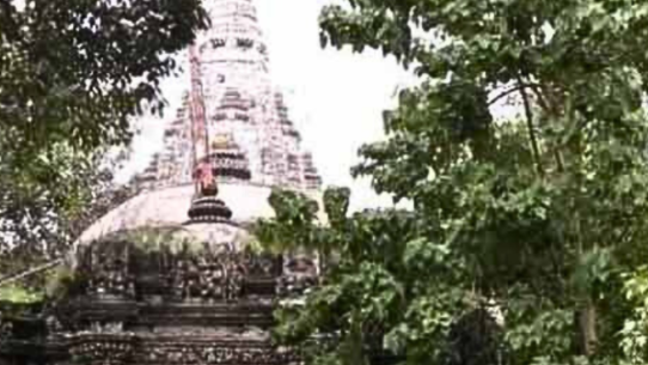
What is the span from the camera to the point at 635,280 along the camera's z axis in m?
10.3

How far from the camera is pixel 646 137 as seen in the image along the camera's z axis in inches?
544

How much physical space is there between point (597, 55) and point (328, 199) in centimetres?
265

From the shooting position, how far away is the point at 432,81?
1426cm

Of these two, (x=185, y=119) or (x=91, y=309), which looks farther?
(x=185, y=119)

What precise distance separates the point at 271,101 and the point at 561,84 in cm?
792

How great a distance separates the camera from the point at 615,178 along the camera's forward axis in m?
13.4

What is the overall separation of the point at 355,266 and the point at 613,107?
250cm

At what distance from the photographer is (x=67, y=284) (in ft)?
52.8

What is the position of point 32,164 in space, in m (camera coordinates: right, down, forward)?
(-2.68, -0.17, 15.62)

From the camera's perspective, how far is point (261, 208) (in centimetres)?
1779

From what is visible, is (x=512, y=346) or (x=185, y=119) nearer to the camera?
(x=512, y=346)

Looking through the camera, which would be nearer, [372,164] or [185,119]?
[372,164]

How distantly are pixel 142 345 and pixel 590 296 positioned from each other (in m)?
4.35

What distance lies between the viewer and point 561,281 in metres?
14.0

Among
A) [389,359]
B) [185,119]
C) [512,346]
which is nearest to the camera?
[512,346]

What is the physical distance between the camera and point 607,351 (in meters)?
13.4

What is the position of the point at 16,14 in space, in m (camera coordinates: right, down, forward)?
(-2.53, -1.38, 13.97)

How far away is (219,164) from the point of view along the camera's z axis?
18416 mm

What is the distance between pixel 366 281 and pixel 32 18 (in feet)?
11.4

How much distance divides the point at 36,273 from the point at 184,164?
94.6 inches

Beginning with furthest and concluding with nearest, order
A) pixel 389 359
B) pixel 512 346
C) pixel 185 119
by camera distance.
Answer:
1. pixel 185 119
2. pixel 389 359
3. pixel 512 346

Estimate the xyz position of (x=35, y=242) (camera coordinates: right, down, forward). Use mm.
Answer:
(-4126, 852, 24218)
